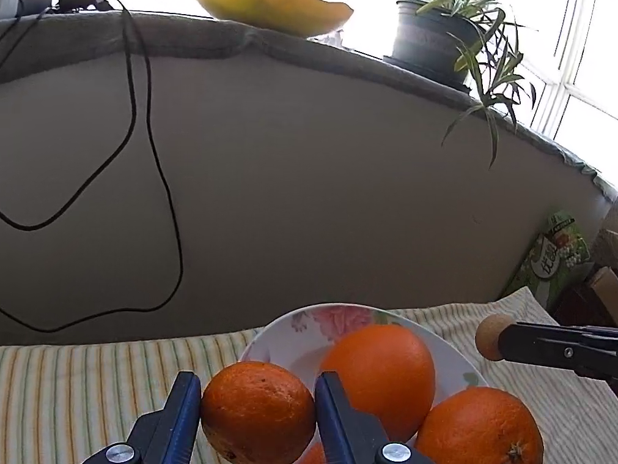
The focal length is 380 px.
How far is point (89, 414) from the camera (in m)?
0.184
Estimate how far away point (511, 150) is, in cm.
48.8
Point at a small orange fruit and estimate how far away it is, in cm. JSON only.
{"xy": [257, 409], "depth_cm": 10.2}
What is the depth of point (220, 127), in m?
0.348
